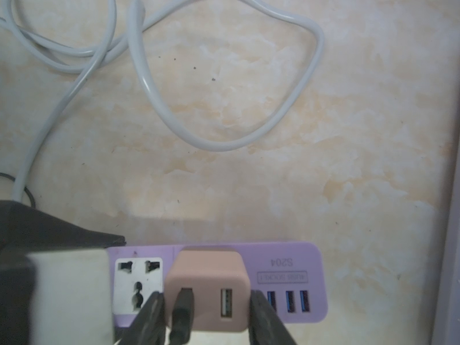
L/R of the short lilac power strip near <284, 268> w.r.t. gripper = right
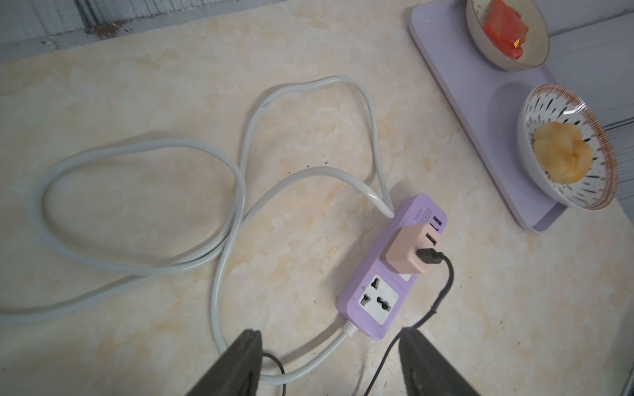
L/R of the short lilac power strip near <370, 300> w.r.t. gripper = right
